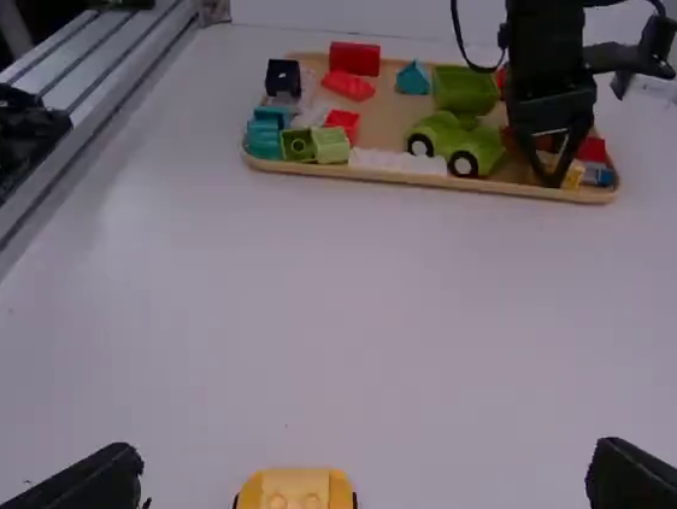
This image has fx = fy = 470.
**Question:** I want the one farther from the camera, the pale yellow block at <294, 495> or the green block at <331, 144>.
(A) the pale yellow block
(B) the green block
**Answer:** (B) the green block

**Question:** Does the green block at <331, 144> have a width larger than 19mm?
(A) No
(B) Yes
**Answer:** (B) Yes

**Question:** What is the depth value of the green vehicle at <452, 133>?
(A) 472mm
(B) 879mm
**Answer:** (A) 472mm

